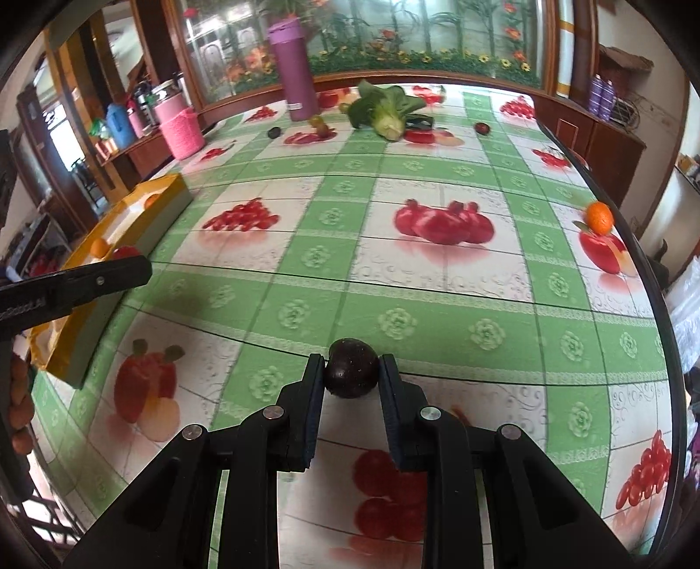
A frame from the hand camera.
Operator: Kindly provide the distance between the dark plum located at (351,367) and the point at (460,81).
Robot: ~125.3 cm
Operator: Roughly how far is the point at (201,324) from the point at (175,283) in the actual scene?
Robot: ~6.7 cm
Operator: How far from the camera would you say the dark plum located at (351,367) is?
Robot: ~10.9 cm
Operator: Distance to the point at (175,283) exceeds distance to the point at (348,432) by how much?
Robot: ~8.6 cm
